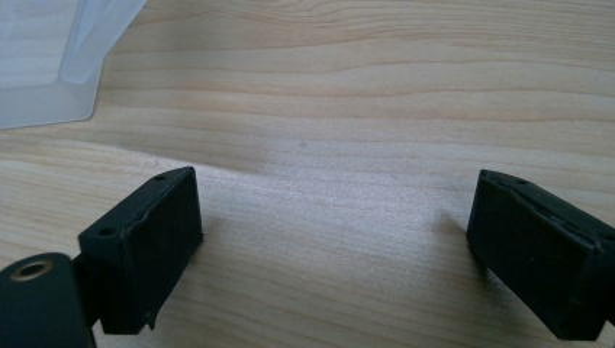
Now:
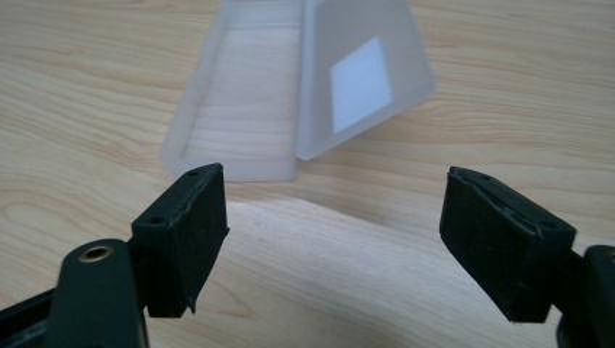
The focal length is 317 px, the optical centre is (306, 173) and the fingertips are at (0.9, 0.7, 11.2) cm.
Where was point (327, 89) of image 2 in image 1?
out of view
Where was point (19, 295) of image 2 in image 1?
out of view
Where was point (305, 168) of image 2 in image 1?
[108, 100]
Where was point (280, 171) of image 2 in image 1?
[65, 108]
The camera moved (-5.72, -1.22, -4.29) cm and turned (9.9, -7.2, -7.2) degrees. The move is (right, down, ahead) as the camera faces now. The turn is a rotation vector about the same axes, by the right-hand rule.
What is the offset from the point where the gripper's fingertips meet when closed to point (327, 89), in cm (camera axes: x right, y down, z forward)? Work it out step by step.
Match in image 1: out of view, so can't triangulate
Estimated depth: about 18.2 cm
Right of the camera = (x - centre x) * depth / focal length = (327 - 306) * 18.2 / 317 = 1.2 cm
Down from the camera = (y - centre y) * depth / focal length = (89 - 173) * 18.2 / 317 = -4.8 cm
From the fingertips = (right, down, depth) - fingertips = (1.2, -4.8, 18.2) - (0.9, 0.7, 11.2) = (0.3, -5.5, 7.0) cm
Would the fingertips close on that exact spot? no
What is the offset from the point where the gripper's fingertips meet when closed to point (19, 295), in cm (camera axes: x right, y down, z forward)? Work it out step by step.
Match in image 1: out of view, so can't triangulate
Estimated depth: about 14.2 cm
Right of the camera = (x - centre x) * depth / focal length = (19 - 306) * 14.2 / 317 = -12.9 cm
Down from the camera = (y - centre y) * depth / focal length = (295 - 173) * 14.2 / 317 = 5.5 cm
From the fingertips = (right, down, depth) - fingertips = (-12.9, 5.5, 14.2) - (0.9, 0.7, 11.2) = (-13.8, 4.8, 3.0) cm
Would the fingertips close on that exact spot? no
